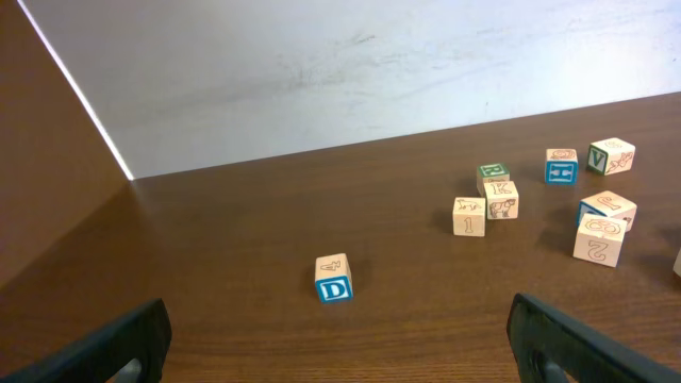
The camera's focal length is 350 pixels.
How big is the gap between the gripper tips and the pale wooden block located at 469,206?
[1] 42.6 centimetres
[2] 13.0 centimetres
[3] 28.7 centimetres
[4] 19.3 centimetres
[3] 28.7 centimetres
